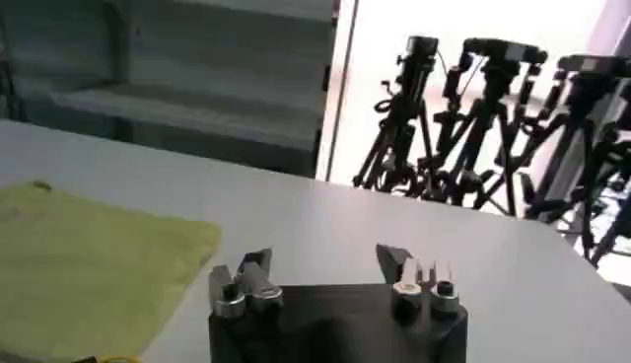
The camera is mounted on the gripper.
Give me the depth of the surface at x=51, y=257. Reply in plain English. In camera coordinates, the surface at x=51, y=257 has a depth of 311 mm.
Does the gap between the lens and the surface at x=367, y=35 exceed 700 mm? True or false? true
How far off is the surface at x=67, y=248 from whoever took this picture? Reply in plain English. The surface at x=67, y=248 has a depth from the camera of 327 mm.
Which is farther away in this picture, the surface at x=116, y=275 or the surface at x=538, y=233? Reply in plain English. Of the two, the surface at x=116, y=275 and the surface at x=538, y=233, the farther is the surface at x=538, y=233.
